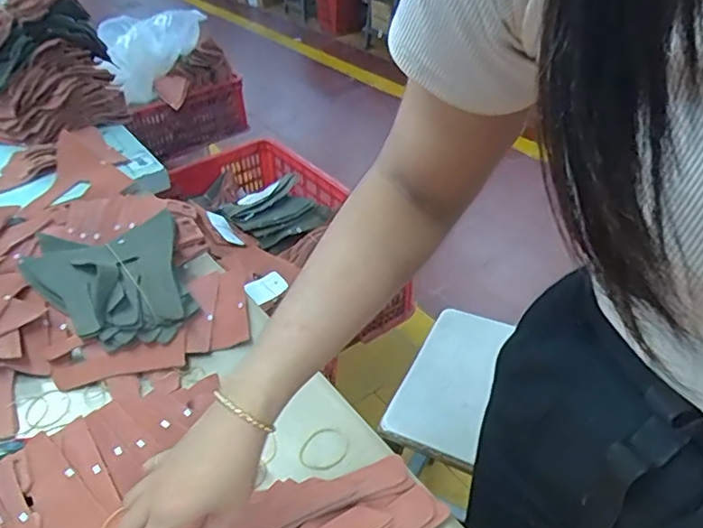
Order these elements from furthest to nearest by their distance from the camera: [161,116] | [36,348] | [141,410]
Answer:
[161,116] → [36,348] → [141,410]

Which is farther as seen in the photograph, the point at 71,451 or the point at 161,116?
the point at 161,116

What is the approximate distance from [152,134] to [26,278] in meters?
1.08

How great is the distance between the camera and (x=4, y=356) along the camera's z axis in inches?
24.29

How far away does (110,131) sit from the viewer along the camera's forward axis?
1.06 meters

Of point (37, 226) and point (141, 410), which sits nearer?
point (141, 410)

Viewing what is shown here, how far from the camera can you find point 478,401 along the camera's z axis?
0.86 m

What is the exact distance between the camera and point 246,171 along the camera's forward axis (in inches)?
56.47

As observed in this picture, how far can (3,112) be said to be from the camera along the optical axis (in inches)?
38.33

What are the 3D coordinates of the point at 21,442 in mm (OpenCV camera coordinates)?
(-339, 183, 561)

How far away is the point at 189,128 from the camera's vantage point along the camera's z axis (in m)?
1.77

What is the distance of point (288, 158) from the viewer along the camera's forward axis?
143.4cm

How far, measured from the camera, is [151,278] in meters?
0.69

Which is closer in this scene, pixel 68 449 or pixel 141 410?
pixel 68 449

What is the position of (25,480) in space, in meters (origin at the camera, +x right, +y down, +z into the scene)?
(-0.287, 0.191, 0.481)

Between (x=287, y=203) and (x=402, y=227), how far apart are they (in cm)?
81.6

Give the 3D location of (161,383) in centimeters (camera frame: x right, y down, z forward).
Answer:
(-20.6, 12.9, 60.6)

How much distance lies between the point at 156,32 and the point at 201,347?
125.5 cm

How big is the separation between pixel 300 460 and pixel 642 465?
0.31m

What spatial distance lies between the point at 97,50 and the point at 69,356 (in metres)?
0.66

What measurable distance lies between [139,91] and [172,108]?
0.10 metres

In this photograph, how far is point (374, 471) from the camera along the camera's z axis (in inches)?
20.74

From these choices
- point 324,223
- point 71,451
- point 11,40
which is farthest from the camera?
point 324,223
